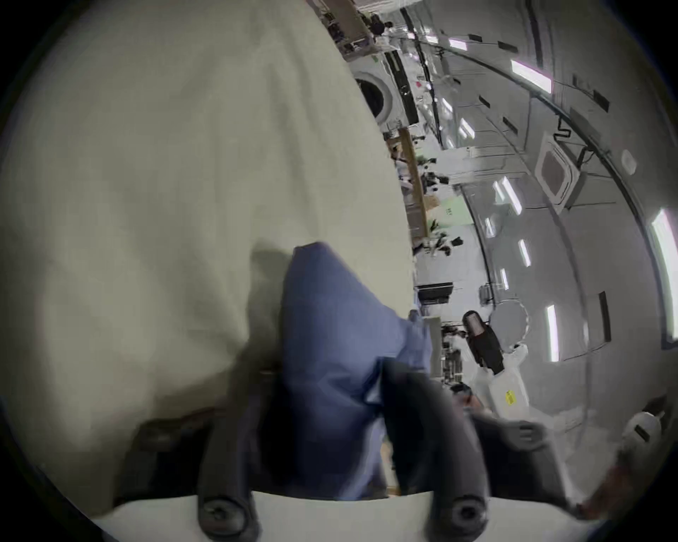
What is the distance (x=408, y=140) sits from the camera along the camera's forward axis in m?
1.235

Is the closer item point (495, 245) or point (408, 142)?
point (408, 142)

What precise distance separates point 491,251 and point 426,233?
4886 millimetres

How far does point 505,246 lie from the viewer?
4983 millimetres

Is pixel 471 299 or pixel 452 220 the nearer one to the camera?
pixel 452 220

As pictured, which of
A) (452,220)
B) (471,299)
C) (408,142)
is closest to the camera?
(408,142)

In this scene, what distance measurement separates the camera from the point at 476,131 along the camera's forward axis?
4939mm

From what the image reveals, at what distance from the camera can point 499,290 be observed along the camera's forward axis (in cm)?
497.8

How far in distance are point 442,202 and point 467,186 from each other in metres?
2.360

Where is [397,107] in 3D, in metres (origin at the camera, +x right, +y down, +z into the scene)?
(0.382, -1.084, 1.005)

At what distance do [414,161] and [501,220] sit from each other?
20.063 ft

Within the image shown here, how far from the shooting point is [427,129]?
5.906m

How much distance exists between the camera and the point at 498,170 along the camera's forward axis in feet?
16.117

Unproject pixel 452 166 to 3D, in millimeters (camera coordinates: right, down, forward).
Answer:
(3720, -3475, 5346)

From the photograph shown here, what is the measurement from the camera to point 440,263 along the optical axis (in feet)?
15.331

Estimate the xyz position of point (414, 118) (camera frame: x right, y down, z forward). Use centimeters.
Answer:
(52.0, -106.3, 106.6)

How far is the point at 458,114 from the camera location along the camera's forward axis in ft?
17.279

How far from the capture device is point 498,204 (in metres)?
5.192

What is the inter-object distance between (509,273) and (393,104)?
6358mm

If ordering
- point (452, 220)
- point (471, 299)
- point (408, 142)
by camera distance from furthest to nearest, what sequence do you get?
point (471, 299), point (452, 220), point (408, 142)

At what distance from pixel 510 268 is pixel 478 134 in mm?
4813

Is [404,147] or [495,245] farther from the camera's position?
[495,245]

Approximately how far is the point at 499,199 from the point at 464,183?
58.31 inches
